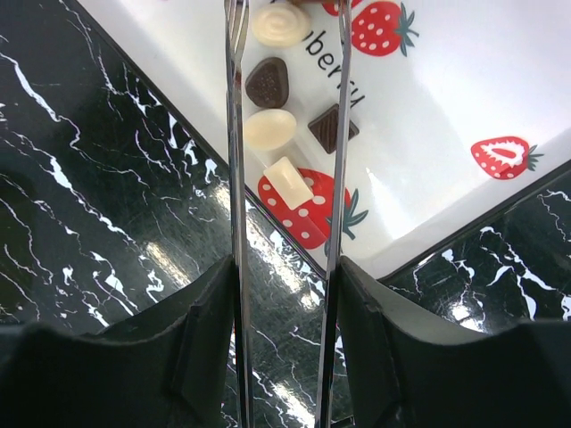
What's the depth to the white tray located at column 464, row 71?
Around 8.9 in.
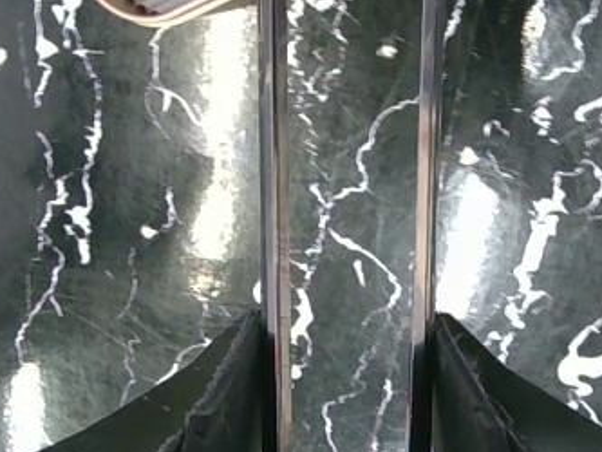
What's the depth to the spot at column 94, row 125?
Around 11.5 in.
